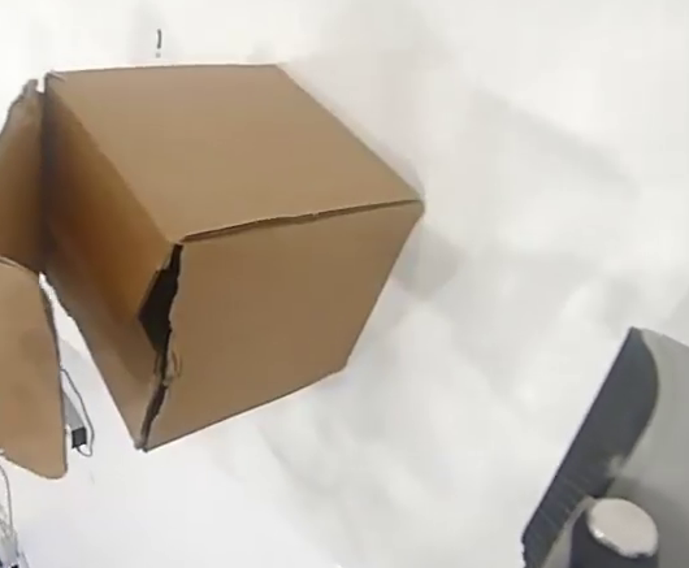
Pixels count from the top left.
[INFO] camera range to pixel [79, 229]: 161 mm.
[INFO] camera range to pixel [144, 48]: 281 mm.
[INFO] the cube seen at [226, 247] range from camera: 147 mm.
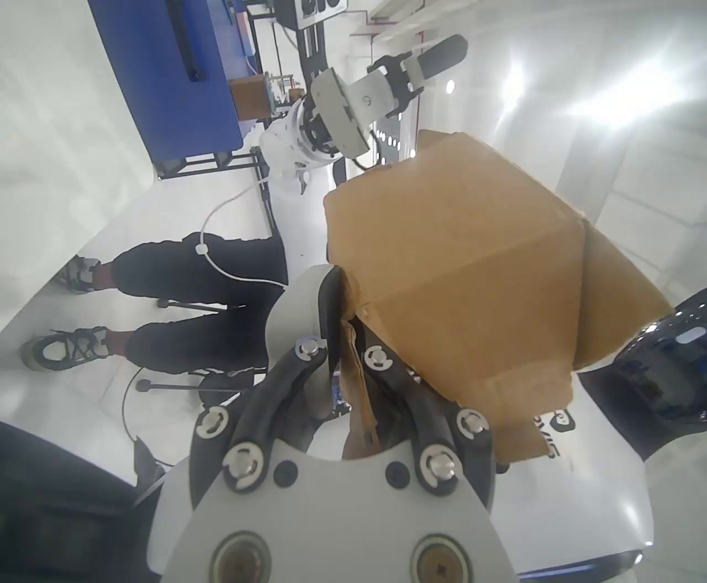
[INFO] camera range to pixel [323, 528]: 49 mm.
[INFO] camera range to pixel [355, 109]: 242 mm.
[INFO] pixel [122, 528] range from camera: 505 mm.
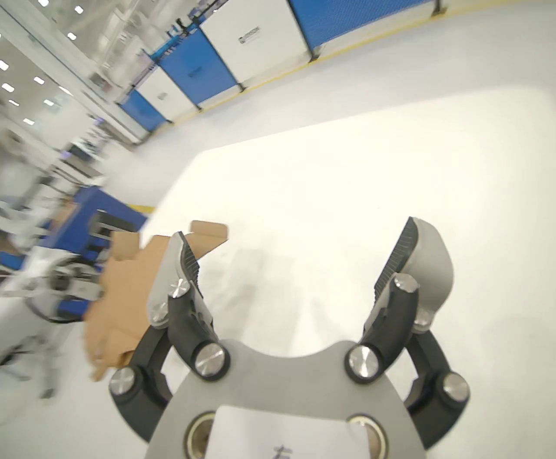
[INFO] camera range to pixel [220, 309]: 361 mm.
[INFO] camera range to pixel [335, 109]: 1902 mm.
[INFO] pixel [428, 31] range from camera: 1881 mm.
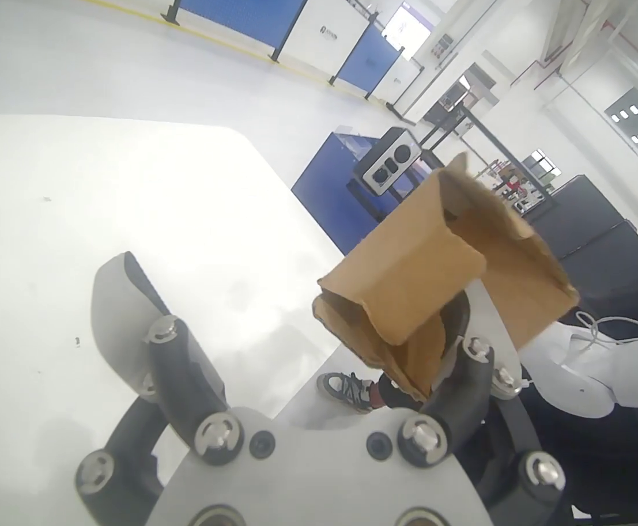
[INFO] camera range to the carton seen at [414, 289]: 101 mm.
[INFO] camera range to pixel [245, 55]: 3075 mm.
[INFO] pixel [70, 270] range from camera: 326 mm.
